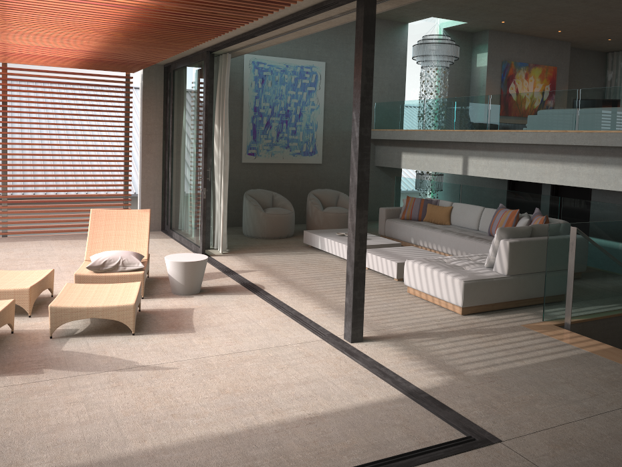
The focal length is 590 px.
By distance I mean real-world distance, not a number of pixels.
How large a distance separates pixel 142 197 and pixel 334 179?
12.7 feet

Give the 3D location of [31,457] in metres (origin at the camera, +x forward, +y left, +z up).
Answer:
(3.33, 1.51, -1.20)

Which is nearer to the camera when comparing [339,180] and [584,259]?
[584,259]

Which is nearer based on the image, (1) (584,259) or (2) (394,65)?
(1) (584,259)

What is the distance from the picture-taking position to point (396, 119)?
11657 mm

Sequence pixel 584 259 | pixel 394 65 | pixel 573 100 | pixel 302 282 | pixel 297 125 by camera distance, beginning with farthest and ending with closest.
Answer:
pixel 394 65 → pixel 297 125 → pixel 573 100 → pixel 302 282 → pixel 584 259

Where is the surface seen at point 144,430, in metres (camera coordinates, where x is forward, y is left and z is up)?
(3.65, 0.99, -1.16)

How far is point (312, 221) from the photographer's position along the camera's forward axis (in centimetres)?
1071

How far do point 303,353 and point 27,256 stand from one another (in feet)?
16.8

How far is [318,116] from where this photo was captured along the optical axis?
11759mm

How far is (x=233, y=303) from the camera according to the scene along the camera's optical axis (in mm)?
6340

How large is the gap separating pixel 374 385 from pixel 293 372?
63 centimetres

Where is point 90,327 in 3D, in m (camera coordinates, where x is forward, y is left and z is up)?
(5.44, 1.98, -0.84)

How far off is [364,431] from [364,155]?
2237 millimetres

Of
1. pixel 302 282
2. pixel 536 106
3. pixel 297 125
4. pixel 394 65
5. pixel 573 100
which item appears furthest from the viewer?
pixel 394 65

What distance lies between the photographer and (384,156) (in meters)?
12.3

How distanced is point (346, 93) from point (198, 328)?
25.2ft

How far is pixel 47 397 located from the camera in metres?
4.04

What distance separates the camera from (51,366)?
4.54 meters

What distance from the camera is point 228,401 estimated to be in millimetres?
4066

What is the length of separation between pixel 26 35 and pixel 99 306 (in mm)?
3328

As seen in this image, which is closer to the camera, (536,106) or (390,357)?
(390,357)

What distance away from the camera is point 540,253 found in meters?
6.41
